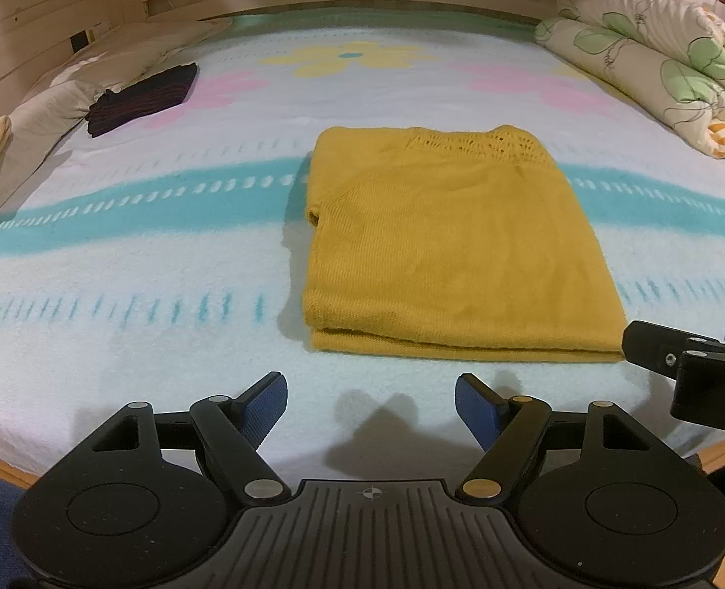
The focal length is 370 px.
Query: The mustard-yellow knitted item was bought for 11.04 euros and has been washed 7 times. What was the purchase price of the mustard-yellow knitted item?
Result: 11.04 euros
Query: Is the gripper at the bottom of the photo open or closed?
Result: Open
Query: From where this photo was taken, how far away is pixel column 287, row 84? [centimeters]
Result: Around 50.0 cm.
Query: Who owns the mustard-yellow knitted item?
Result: Can't tell from the photo
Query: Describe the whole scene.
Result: A black two-fingered gripper reaches over a bed covered with a pale sheet that has teal bands and printed flowers. A folded mustard-yellow knit lies in the middle, with a small dark folded cloth farther back on the left. Rolled bedding with a leafy pattern sits at the upper right.
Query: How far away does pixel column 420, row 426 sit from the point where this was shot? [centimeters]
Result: About 16.5 cm from the camera.
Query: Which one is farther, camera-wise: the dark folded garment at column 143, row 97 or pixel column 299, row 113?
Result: The more distant is the dark folded garment at column 143, row 97.
